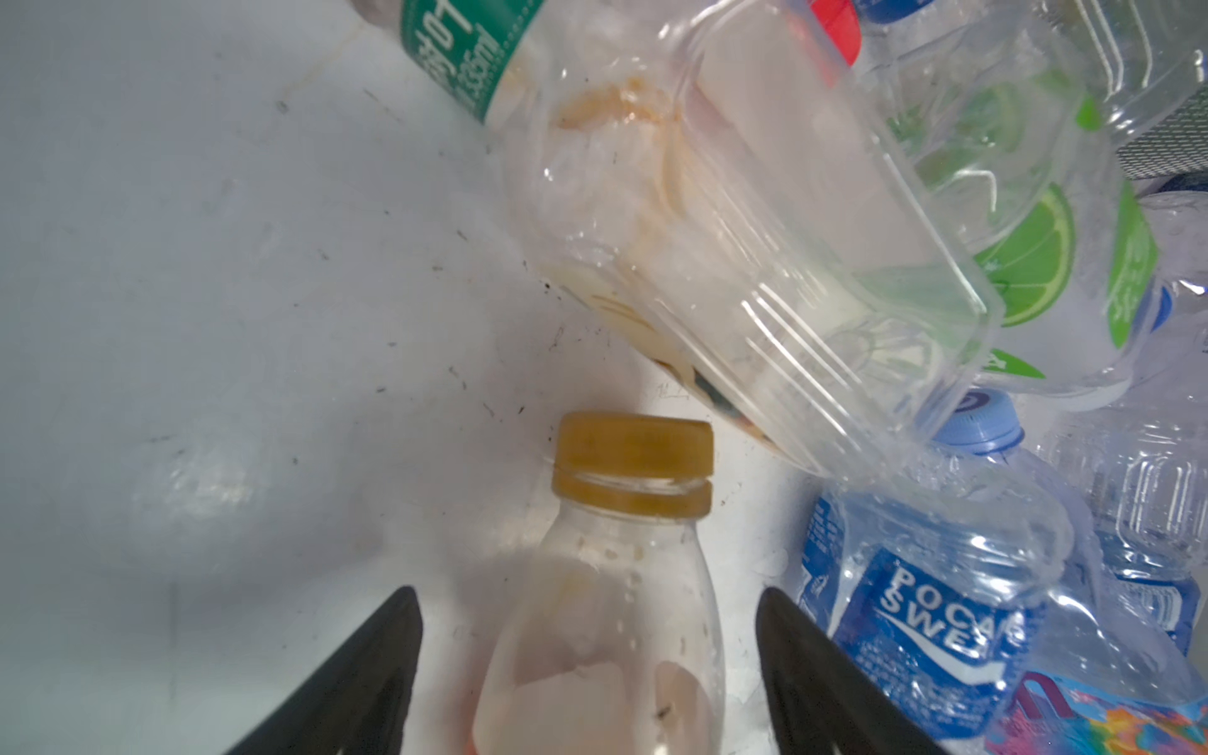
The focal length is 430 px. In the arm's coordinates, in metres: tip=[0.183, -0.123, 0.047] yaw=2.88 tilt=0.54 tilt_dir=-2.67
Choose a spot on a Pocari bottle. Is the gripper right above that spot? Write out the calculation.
Pocari bottle: at (937, 552)
Spot straight below the gripper: (540, 543)
Offset right in the picture ≈ 0.106 m
Offset up in the picture ≈ -0.003 m
Picture right, in the arm's axes = (cos(yaw), sin(yaw)) = (cos(2.88), sin(2.88)) = (-0.966, 0.259)
Picture up, in the arm's axes = (-sin(yaw), cos(yaw)) = (-0.259, -0.966)
Move = offset right × picture right + offset up × picture up = 0.106 × (-0.966, 0.259) + (-0.003) × (-0.259, -0.966) = (-0.102, 0.030) m
Goal = tip + move = (0.183, -0.123) + (-0.102, 0.030) = (0.081, -0.093) m
Distance to move = √((-0.102)² + 0.030²) = 0.106 m
Lined up (within 0.02 m)? 0.106 ≥ 0.02, so no
